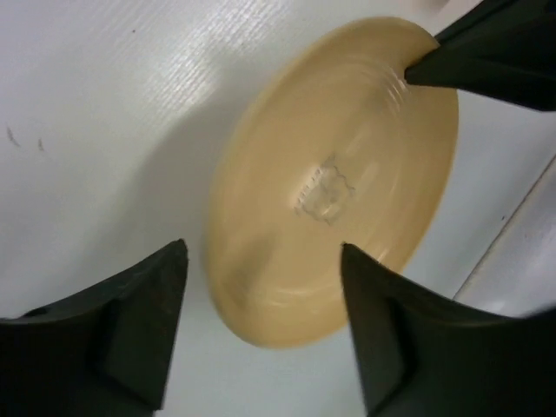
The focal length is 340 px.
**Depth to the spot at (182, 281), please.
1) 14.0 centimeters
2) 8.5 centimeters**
1

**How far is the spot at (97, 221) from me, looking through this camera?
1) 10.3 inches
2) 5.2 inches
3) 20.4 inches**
1

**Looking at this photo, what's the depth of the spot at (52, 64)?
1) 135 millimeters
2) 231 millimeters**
2

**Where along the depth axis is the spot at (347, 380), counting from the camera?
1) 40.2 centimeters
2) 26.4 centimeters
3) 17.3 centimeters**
1

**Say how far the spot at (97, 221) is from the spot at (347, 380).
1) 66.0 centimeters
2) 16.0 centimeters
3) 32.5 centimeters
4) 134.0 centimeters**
3

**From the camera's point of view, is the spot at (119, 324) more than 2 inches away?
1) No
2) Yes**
2

